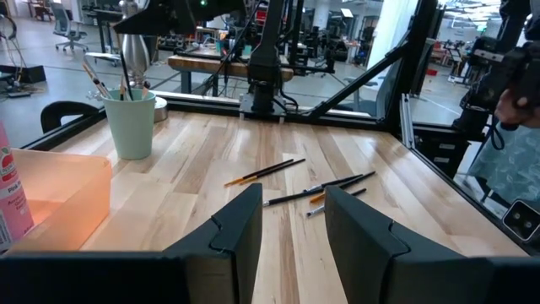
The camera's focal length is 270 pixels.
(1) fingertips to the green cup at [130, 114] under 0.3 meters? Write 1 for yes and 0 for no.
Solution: 0
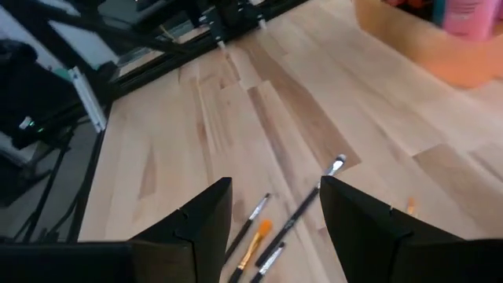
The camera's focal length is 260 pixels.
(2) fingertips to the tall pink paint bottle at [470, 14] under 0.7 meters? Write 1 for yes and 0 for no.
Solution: 1
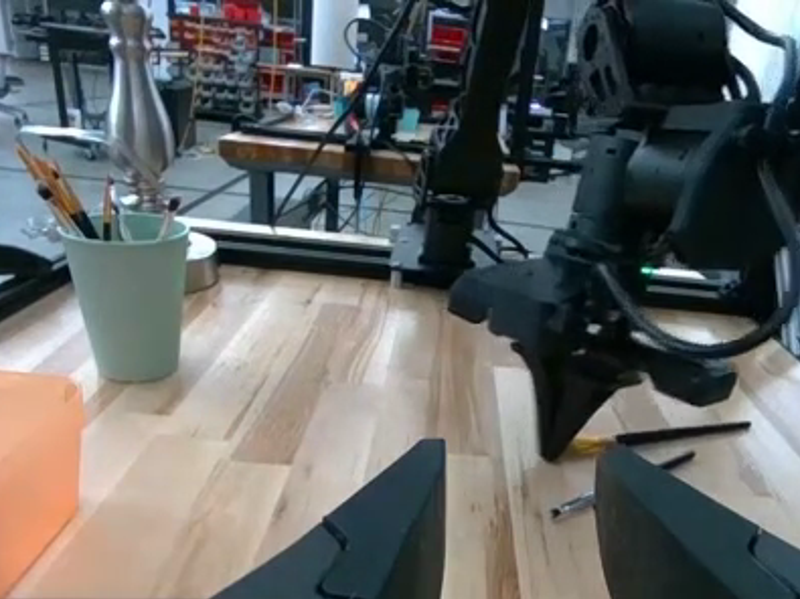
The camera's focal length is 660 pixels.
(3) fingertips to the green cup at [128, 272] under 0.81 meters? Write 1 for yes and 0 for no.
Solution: 1
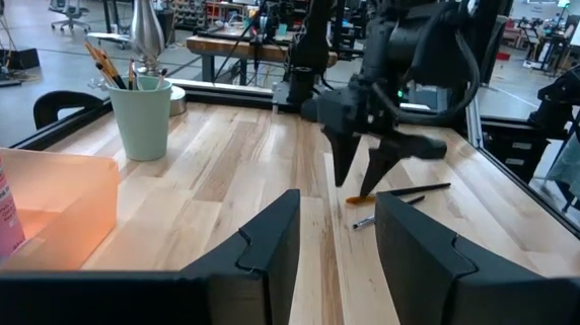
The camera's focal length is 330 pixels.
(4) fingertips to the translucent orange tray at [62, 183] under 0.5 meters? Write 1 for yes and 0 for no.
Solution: 1
